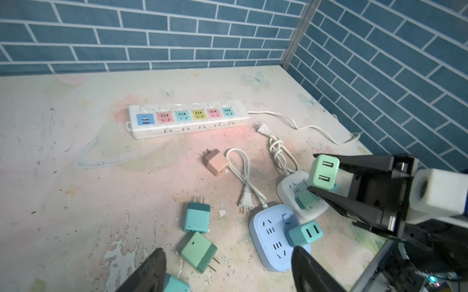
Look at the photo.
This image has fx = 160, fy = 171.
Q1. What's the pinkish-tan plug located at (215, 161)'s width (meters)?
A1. 0.048 m or so.

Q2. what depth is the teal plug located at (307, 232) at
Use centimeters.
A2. Looks like 27.0 cm.

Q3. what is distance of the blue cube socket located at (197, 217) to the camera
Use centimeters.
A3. Its depth is about 28.3 cm.

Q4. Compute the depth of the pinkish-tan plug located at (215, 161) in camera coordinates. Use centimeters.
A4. It's 35.4 cm away.

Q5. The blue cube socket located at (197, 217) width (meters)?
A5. I'd put it at 0.040 m.

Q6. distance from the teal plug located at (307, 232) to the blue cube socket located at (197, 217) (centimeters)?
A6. Best guess: 18.5 cm.

